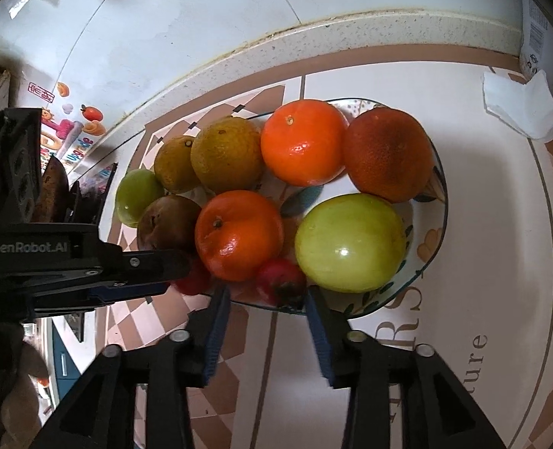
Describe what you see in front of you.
A patterned plate piled with round orange, green, brownish and red fruit sits on a table with printed designs, with black gripper fingers in the foreground.
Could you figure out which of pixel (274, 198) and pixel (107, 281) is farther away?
pixel (274, 198)
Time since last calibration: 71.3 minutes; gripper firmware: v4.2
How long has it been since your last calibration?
71.3 minutes
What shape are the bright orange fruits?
They are round, roughly like balls.
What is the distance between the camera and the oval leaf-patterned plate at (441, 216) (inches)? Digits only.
4
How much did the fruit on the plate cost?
I can't tell what the fruit cost from a photo.
